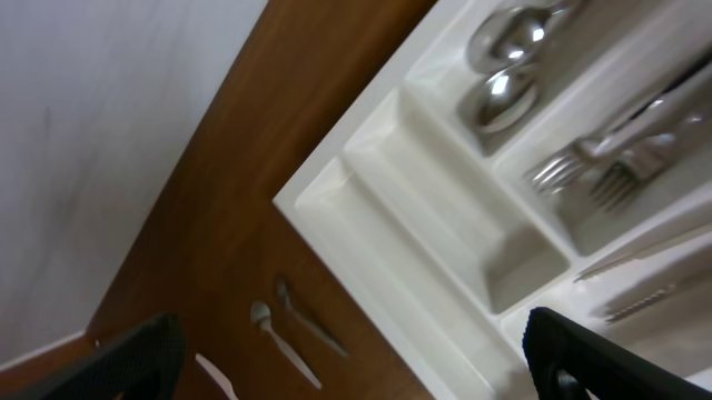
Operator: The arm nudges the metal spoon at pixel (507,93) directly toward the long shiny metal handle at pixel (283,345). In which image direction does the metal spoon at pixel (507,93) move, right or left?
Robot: left
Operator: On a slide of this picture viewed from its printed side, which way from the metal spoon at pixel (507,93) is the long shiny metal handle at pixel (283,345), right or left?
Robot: left
